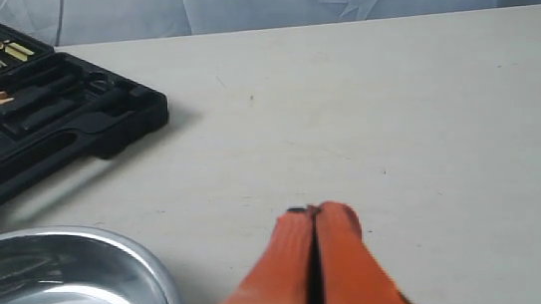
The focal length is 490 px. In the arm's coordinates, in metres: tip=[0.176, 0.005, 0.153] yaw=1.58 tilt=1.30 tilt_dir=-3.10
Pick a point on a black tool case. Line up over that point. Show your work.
Black tool case: pixel (67, 109)
Going straight down, the gripper lands: below the picture
Gap right in the picture ≈ -0.261 m
Gap up in the picture ≈ 0.315 m
Picture right, in the arm's axes = (cos(yaw), sin(yaw)) = (cos(1.58), sin(1.58)) = (-0.009, 1.000)
Picture up, in the arm's axes = (-sin(yaw), cos(yaw)) = (-1.000, -0.009)
Move = gap right × picture right + gap up × picture up = -0.261 × (-0.009, 1.000) + 0.315 × (-1.000, -0.009) = (-0.313, -0.264) m
Target = tip + move = (0.176, 0.005) + (-0.313, -0.264) = (-0.137, -0.259) m
Distance to move = √((-0.313)² + (-0.264)²) = 0.409 m
Lined up before the move (within 0.02 m)? 0.409 ≥ 0.02, so no
